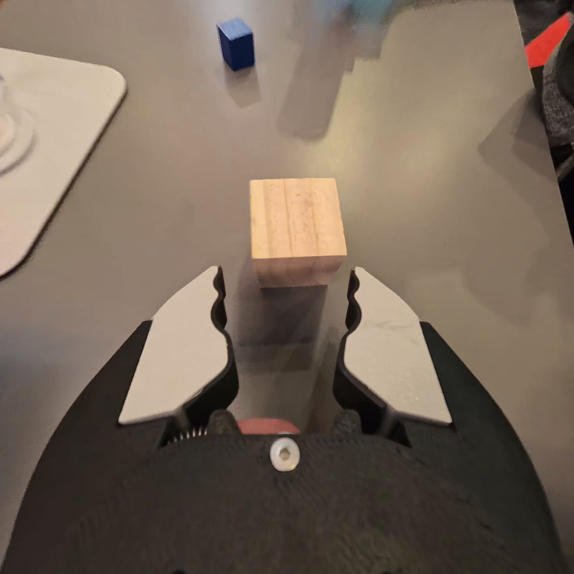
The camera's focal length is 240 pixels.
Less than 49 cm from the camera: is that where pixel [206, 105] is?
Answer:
yes
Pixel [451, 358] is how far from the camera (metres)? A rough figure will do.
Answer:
approximately 0.07 m
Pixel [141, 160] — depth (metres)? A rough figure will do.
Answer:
approximately 0.20 m
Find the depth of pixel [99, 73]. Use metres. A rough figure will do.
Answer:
approximately 0.23 m
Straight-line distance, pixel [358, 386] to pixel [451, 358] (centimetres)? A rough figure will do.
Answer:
approximately 3 cm
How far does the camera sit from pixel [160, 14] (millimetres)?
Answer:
approximately 269 mm
